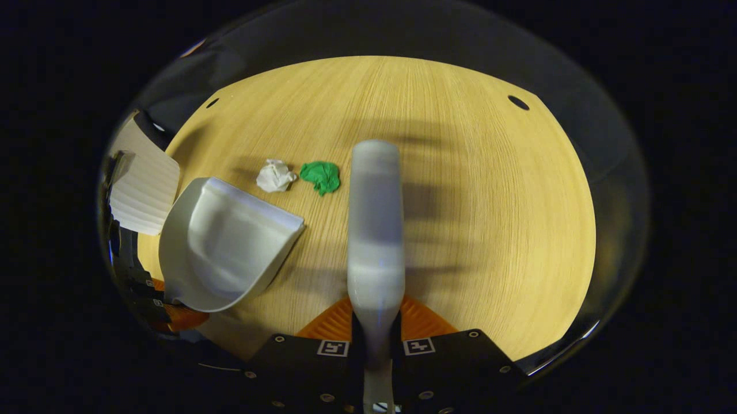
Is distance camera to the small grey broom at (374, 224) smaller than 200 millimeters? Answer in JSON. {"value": true}
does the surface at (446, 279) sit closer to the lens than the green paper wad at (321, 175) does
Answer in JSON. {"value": true}
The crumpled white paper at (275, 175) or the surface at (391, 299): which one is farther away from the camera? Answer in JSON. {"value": "crumpled white paper at (275, 175)"}
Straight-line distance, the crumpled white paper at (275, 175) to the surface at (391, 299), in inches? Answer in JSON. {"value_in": 6.4}
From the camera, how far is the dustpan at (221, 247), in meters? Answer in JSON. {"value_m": 0.176}
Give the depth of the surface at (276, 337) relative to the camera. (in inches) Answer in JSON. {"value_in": 2.8}
